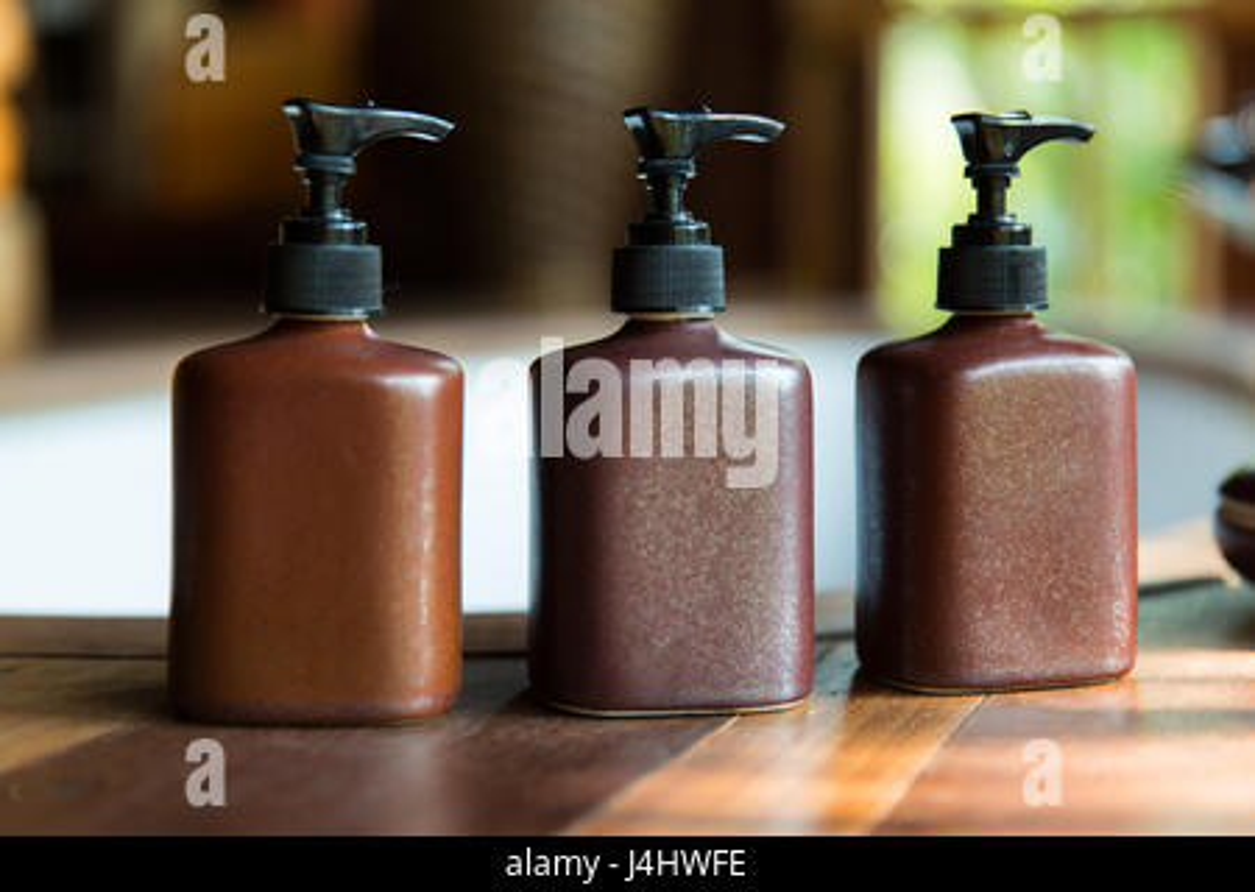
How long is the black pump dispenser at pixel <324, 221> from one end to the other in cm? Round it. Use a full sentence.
The actual length of the black pump dispenser at pixel <324, 221> is close to 6 centimeters.
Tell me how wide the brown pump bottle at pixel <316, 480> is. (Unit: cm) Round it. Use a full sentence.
The span of the brown pump bottle at pixel <316, 480> from edge to edge is 7 centimeters.
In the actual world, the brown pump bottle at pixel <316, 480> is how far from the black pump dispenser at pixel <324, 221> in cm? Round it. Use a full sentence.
The brown pump bottle at pixel <316, 480> and the black pump dispenser at pixel <324, 221> are 7 centimeters apart.
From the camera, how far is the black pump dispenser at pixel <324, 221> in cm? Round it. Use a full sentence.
The distance between the camera and the black pump dispenser at pixel <324, 221> comes out to 73 centimeters.
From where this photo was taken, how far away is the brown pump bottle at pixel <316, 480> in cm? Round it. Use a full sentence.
The camera sees the brown pump bottle at pixel <316, 480> at a depth of 72 centimeters.
